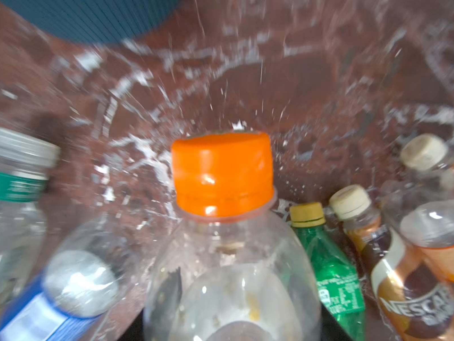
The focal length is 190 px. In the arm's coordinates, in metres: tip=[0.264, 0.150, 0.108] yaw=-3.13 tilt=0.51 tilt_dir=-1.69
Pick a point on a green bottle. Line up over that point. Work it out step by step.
Green bottle: pixel (340, 293)
Where the gripper would land: (227, 228)
Offset right in the picture ≈ 0.097 m
Offset up in the picture ≈ -0.044 m
Picture right, in the arm's axes = (cos(yaw), sin(yaw)) = (cos(-3.13), sin(-3.13)) = (-1.000, -0.012)
Picture up, in the arm's axes = (-sin(yaw), cos(yaw)) = (0.012, -1.000)
Move = offset right × picture right + offset up × picture up = 0.097 × (-1.000, -0.012) + (-0.044) × (0.012, -1.000) = (-0.098, 0.043) m
Goal = tip + move = (0.264, 0.150) + (-0.098, 0.043) = (0.166, 0.193) m
Length of the move = √((-0.098)² + 0.043²) = 0.107 m
Already lined up (within 0.02 m)? 0.107 ≥ 0.02, so no
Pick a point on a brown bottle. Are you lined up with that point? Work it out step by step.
Brown bottle: pixel (425, 154)
Where the gripper would land: (227, 228)
Offset right in the picture ≈ 0.189 m
Offset up in the picture ≈ 0.071 m
Picture right, in the arm's axes = (cos(yaw), sin(yaw)) = (cos(-3.13), sin(-3.13)) = (-1.000, -0.012)
Picture up, in the arm's axes = (-sin(yaw), cos(yaw)) = (0.012, -1.000)
Move = offset right × picture right + offset up × picture up = 0.189 × (-1.000, -0.012) + 0.071 × (0.012, -1.000) = (-0.188, -0.073) m
Goal = tip + move = (0.264, 0.150) + (-0.188, -0.073) = (0.076, 0.077) m
Length of the move = √((-0.188)² + (-0.073)²) = 0.202 m
Lined up (within 0.02 m)? 0.202 ≥ 0.02, so no
